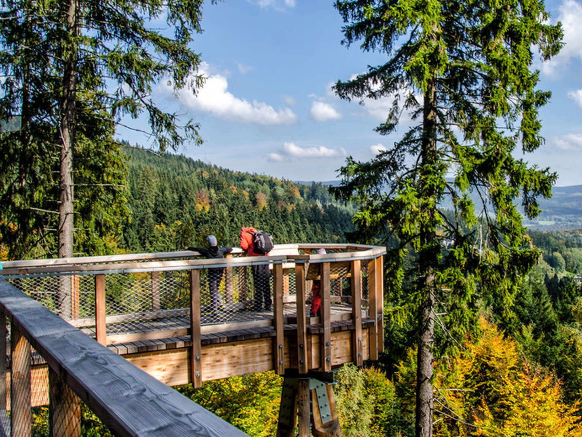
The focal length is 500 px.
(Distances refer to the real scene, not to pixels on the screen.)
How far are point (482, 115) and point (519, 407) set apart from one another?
18610 mm

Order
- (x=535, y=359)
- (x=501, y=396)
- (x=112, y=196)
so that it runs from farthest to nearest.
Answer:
(x=535, y=359), (x=501, y=396), (x=112, y=196)

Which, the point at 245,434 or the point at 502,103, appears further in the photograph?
the point at 502,103

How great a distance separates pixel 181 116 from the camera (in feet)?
35.4

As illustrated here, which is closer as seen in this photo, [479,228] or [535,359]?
[479,228]

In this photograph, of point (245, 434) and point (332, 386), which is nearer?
point (245, 434)

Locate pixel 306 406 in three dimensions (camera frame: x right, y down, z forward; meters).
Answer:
(0.22, 2.68, 7.13)

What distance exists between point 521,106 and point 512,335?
36.8 metres

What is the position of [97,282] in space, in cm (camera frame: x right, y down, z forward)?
(-203, 67, 521)

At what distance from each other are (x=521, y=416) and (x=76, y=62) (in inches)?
936

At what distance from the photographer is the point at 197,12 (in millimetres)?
11031

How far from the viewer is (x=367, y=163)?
1286 centimetres

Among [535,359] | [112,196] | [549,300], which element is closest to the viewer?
[112,196]

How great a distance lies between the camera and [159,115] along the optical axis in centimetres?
1056

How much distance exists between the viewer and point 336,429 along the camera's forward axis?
706cm

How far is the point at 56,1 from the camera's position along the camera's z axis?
9609 millimetres

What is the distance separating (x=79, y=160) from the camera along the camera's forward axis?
12.4 meters

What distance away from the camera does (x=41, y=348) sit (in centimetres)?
159

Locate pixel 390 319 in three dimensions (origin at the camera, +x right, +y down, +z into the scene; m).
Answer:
(2.22, 2.26, 11.16)

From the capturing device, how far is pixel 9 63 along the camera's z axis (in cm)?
955

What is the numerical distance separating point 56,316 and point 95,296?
137 inches

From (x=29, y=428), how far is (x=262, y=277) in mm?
5272

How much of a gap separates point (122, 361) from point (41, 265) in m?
6.01
